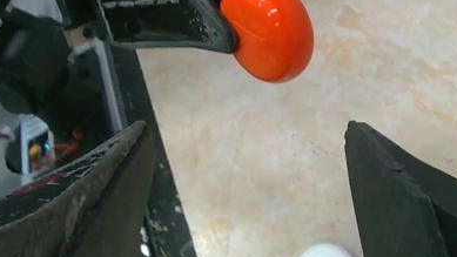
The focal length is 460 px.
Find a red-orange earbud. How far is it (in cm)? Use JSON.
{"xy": [270, 20], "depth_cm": 18.8}
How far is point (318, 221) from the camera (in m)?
0.390
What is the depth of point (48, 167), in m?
0.515
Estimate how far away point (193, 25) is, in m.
0.213
